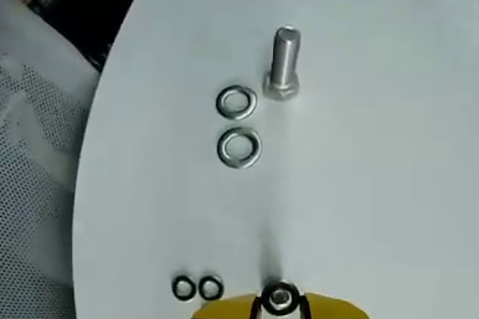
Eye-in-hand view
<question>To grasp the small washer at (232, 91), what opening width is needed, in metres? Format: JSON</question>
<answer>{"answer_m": 0.035}</answer>
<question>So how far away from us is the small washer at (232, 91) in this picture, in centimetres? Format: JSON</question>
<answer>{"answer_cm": 22.3}</answer>
